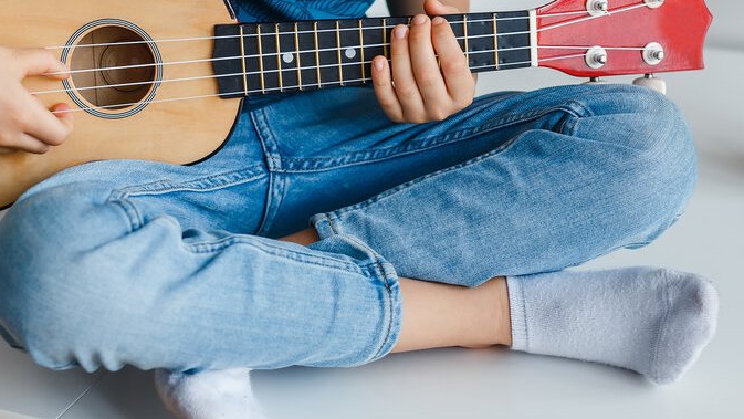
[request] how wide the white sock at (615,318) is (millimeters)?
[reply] 56 millimeters
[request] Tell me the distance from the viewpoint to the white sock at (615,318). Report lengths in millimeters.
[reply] 989 millimeters
